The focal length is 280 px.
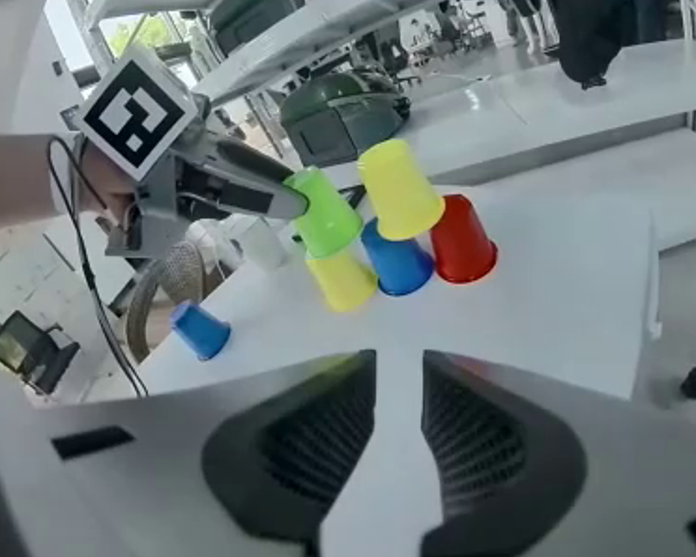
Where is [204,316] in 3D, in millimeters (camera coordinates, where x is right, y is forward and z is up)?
(-218, 430, -63)

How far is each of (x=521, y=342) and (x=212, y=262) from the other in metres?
2.449

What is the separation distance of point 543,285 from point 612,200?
0.141 meters

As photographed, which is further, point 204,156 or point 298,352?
point 298,352

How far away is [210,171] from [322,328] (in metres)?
0.223

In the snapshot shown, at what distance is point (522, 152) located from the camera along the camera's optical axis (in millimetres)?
496

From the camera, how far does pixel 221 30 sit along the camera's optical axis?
0.636 m

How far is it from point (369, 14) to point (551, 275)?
3.355 ft

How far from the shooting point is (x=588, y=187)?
497 mm

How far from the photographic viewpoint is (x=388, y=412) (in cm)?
24.1

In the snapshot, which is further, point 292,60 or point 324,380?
point 292,60

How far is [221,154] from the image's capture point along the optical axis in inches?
8.74

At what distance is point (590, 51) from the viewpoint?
0.260 metres

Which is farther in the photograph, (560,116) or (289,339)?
(560,116)

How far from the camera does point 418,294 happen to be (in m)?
0.309

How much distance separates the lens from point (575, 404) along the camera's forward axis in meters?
0.060

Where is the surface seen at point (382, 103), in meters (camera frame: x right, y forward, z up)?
(0.082, 0.669, 0.472)

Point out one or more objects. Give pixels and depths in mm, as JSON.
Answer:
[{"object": "blue cup", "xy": [397, 260], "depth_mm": 299}, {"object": "lone yellow cup", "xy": [339, 283], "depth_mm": 336}, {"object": "green cup", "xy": [324, 214], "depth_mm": 265}]
